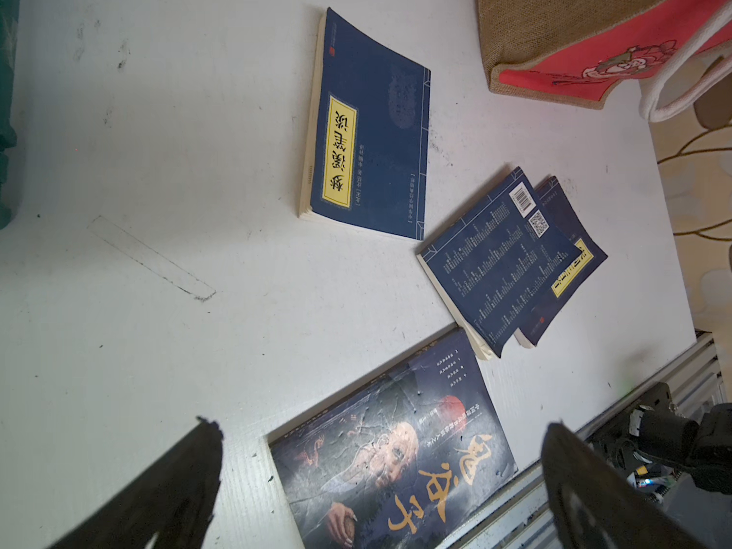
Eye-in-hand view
### If the picture were mirrored top-to-bottom, would the yellow label at (343, 115) then sit nearer the top edge than the dark book at (388, 468)?
no

### To put the canvas bag at (580, 28) dead centre, is aiming the camera a bit more to the right the correct fix?
yes

### If the wrist turned the camera toward the canvas bag at (580, 28), would it be turning left or right?
right

